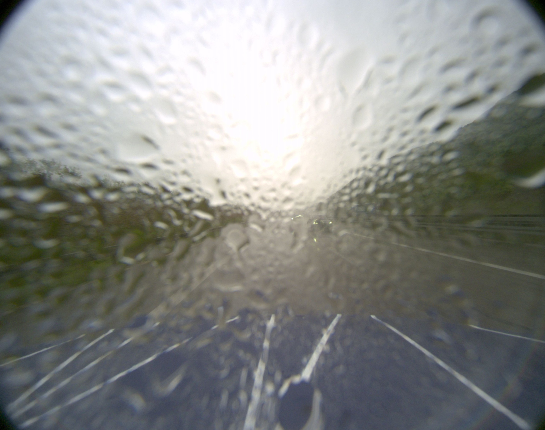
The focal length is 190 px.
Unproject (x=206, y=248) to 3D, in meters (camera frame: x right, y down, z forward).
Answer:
(-3.58, 1.82, 10.50)

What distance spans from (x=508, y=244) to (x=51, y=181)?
26.1 meters

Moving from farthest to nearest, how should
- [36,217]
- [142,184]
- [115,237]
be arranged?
[142,184] → [115,237] → [36,217]

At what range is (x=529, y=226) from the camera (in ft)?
31.2

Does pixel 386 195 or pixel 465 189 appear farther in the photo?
pixel 386 195

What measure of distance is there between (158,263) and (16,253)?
483cm

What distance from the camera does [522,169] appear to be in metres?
35.6

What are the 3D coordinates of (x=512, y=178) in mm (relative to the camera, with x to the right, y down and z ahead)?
(42190, -6471, 33789)

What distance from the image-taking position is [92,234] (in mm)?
10270

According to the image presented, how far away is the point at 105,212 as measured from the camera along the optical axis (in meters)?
13.3

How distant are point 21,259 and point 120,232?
5.16 meters

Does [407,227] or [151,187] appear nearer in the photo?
[407,227]

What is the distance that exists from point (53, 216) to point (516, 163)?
70.1 m

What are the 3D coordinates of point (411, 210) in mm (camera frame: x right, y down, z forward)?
(35259, -1046, 48810)

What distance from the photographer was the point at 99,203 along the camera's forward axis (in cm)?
1423

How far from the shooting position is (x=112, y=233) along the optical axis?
11.4m

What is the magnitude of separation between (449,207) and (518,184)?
914 centimetres

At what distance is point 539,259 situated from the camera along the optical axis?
25.6ft

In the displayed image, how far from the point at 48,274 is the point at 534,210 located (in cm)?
4368

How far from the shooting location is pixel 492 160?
50219 mm

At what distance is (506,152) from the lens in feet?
154

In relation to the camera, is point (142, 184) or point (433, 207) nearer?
point (142, 184)

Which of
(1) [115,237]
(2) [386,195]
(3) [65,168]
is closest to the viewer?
(1) [115,237]
